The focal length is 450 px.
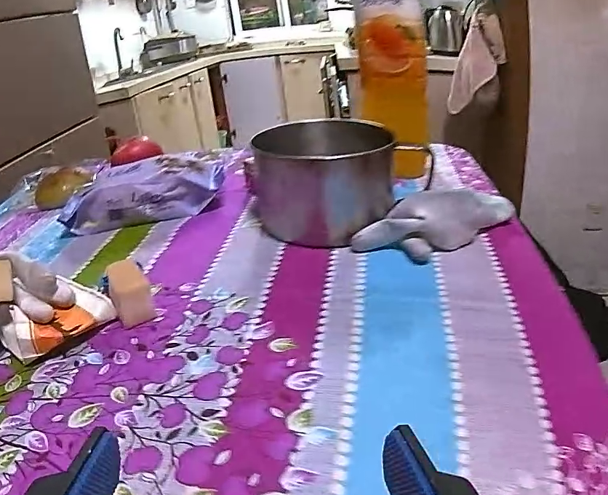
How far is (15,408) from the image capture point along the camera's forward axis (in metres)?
0.248

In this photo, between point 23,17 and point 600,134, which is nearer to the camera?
point 23,17

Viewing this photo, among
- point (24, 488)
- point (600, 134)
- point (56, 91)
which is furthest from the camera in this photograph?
point (600, 134)

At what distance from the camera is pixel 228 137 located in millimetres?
3063

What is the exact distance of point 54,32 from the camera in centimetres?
97.5

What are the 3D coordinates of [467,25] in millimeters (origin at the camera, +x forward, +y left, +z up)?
(1443, -619, 839)

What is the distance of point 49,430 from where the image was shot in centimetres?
23.2

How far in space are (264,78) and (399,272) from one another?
279.4cm

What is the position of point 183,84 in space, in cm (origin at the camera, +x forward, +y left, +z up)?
(215.8, 59.7, 86.1)

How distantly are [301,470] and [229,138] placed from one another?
9.961ft

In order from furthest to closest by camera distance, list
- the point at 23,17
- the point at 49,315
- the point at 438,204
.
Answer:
the point at 23,17 → the point at 438,204 → the point at 49,315

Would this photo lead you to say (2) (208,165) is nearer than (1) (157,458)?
No

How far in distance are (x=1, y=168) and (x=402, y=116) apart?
0.859m

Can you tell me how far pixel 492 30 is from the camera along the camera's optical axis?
1208 mm

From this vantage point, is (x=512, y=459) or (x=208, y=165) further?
(x=208, y=165)

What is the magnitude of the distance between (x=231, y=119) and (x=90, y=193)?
106.61 inches

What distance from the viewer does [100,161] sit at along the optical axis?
2.125 ft

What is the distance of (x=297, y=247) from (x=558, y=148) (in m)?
1.253

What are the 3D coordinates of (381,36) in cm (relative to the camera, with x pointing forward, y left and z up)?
(46.8, -9.3, 24.3)

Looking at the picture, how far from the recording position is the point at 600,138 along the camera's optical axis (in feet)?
4.053

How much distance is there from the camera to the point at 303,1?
3.156m

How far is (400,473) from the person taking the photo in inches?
3.89

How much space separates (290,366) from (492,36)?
1.347 m
